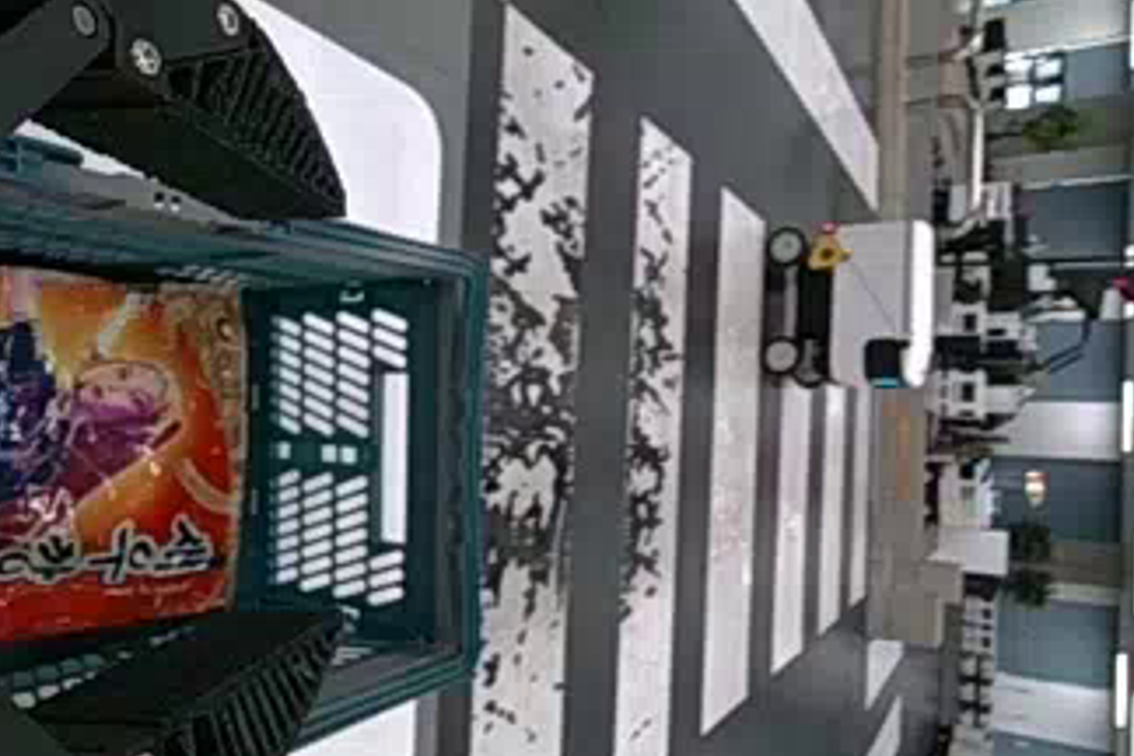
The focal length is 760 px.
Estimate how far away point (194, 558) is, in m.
0.366
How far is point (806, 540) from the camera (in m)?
4.396
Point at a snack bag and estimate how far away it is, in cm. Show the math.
Position in the image: (113, 372)
Edges: (108, 624), (116, 284)
Size in pixels = √((116 - 108)² + (624 - 284)²) = 340 px
Real size ≈ 15.3 cm
Distance = focal length × real size / size in pixels = 760 × 15.3 / 340 = 34.2 cm
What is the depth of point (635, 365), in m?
2.483
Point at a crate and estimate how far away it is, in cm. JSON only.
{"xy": [365, 302], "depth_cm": 39.8}
